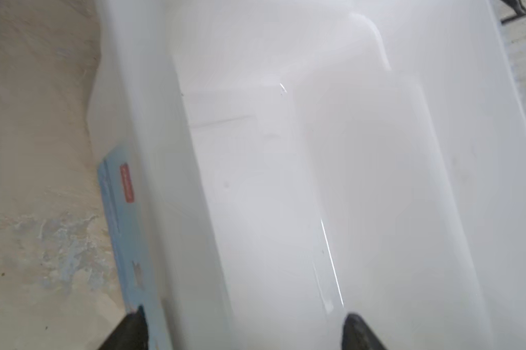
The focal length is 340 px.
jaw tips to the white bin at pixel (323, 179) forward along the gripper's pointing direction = 7 in.
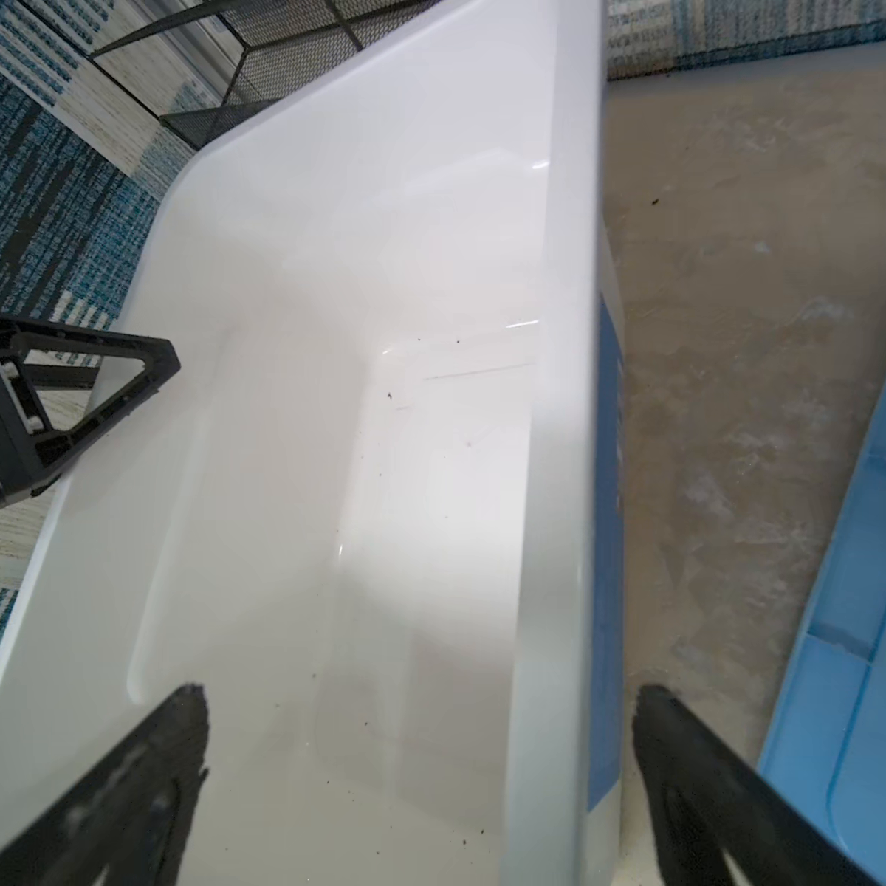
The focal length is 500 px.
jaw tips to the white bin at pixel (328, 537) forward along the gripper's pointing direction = 8 in.
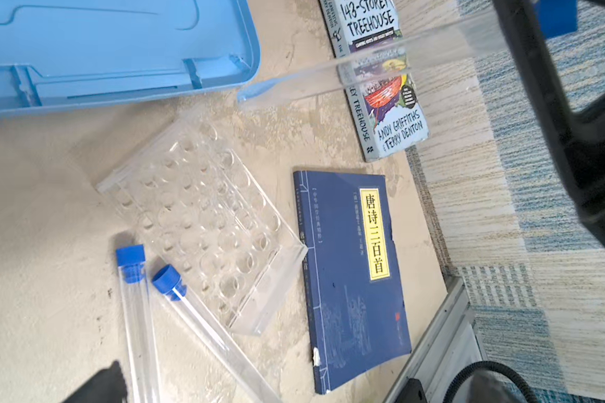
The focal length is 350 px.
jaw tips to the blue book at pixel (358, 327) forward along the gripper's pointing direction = 7 in.
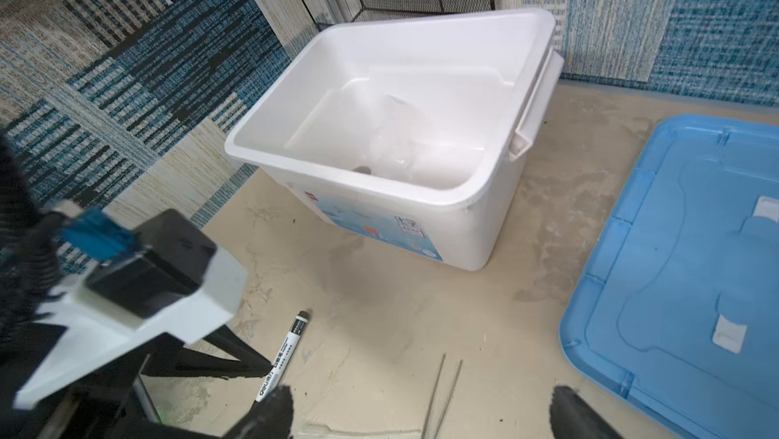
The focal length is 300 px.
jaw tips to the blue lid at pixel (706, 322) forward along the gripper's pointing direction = 6 in.
